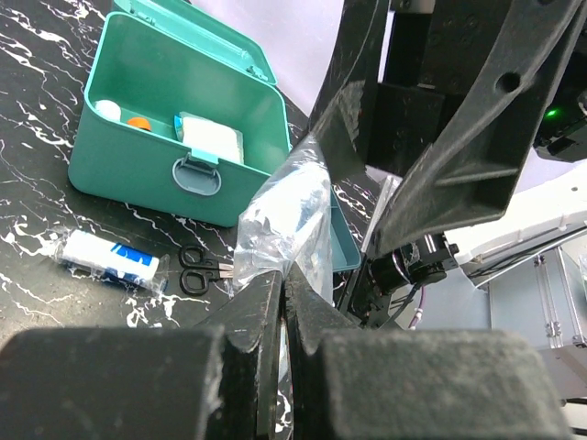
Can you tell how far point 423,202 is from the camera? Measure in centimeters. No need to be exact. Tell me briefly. Point 423,202 lies at roughly 14 centimeters from the camera.
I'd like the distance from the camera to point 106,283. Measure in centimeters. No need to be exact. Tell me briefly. Looking through the camera, point 106,283 is about 35 centimeters away.
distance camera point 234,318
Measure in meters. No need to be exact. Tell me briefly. The range from the camera to point 234,318 is 0.08 meters.
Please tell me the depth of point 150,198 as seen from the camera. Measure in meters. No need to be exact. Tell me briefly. From the lens, point 150,198 is about 0.39 meters away.
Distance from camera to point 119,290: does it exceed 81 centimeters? No.
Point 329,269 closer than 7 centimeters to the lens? No.
